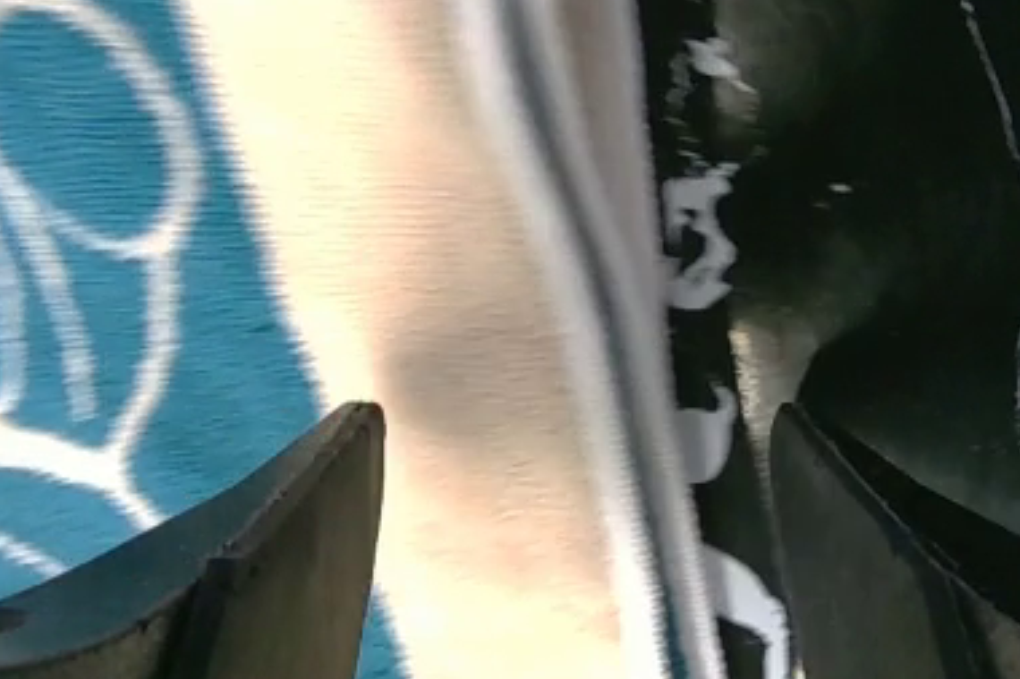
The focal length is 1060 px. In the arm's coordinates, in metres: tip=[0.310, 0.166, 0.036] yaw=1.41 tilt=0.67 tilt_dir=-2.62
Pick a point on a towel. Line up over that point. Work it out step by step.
Towel: pixel (138, 151)
Where the gripper would land: (575, 432)
Error right in the picture ≈ -0.069 m
Error up in the picture ≈ 0.036 m
Picture right, in the arm's axes = (cos(yaw), sin(yaw)) = (cos(1.41), sin(1.41)) = (0.160, 0.987)
Picture up, in the arm's axes = (-sin(yaw), cos(yaw)) = (-0.987, 0.160)
Move = error right × picture right + error up × picture up = -0.069 × (0.160, 0.987) + 0.036 × (-0.987, 0.160) = (-0.047, -0.062) m
Goal = tip + move = (0.310, 0.166) + (-0.047, -0.062) = (0.263, 0.104) m
Distance to move = √((-0.047)² + (-0.062)²) = 0.078 m
Lined up already (within 0.02 m)? 0.078 ≥ 0.02, so no
